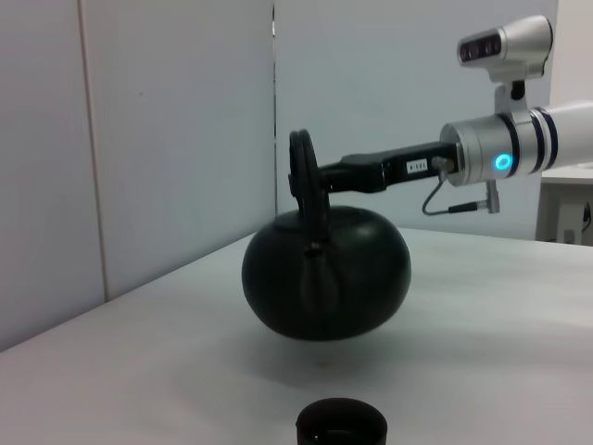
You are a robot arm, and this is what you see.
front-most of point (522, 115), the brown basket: Brown basket not found.
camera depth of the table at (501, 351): 461 mm.
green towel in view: N.
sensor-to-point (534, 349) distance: 464 mm.
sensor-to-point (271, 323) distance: 412 mm.
